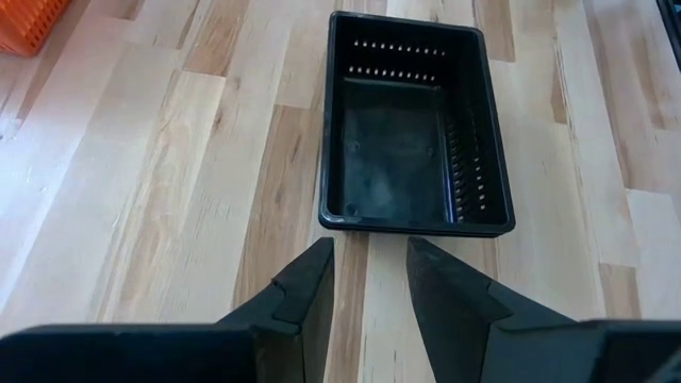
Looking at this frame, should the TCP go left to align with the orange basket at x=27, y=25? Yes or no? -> yes
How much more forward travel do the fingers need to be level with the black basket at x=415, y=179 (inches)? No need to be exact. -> approx. 6 in
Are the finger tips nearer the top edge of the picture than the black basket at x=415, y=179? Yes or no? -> no
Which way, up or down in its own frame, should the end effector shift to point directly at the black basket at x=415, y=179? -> down
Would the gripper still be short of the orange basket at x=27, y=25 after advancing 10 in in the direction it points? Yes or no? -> no
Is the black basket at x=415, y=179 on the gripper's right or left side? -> right
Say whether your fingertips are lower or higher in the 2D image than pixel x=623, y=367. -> higher
